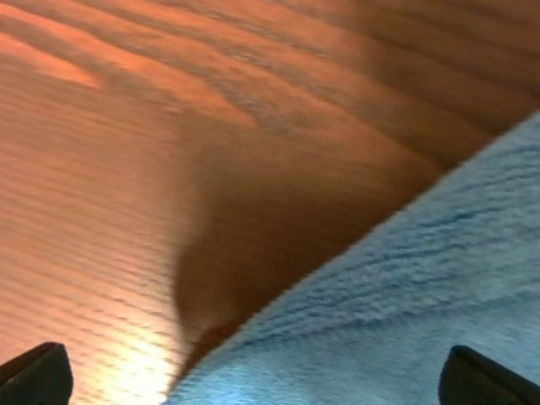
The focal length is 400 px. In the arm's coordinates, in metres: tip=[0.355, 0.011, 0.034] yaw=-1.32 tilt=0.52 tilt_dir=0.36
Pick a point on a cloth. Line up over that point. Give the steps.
Cloth: at (500, 270)
Where the gripper would land: (257, 328)
Gap right in the picture ≈ 0.083 m
Gap up in the picture ≈ 0.021 m
Picture right, in the arm's axes = (cos(yaw), sin(yaw)) = (cos(-1.32), sin(-1.32)) = (0.248, -0.969)
Picture up, in the arm's axes = (-sin(yaw), cos(yaw)) = (0.969, 0.248)
Move = gap right × picture right + gap up × picture up = 0.083 × (0.248, -0.969) + 0.021 × (0.969, 0.248) = (0.041, -0.075) m
Target = tip + move = (0.355, 0.011) + (0.041, -0.075) = (0.396, -0.064) m
Length of the move = √(0.041² + (-0.075)²) = 0.085 m
Lined up before the move (within 0.02 m)? 0.085 ≥ 0.02, so no
